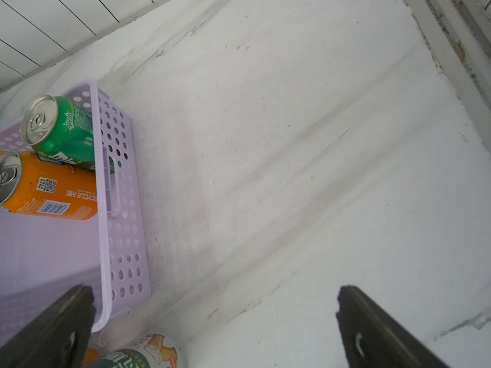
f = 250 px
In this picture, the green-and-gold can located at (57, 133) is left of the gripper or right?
The answer is left.
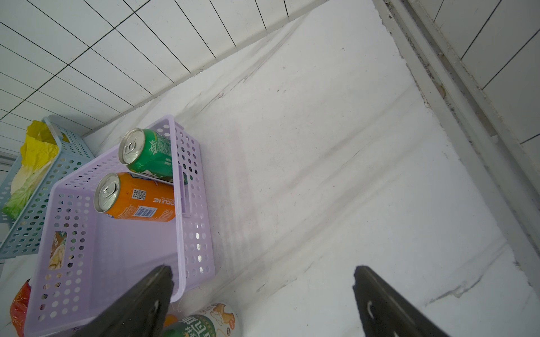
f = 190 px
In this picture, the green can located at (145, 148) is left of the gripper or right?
The answer is left.
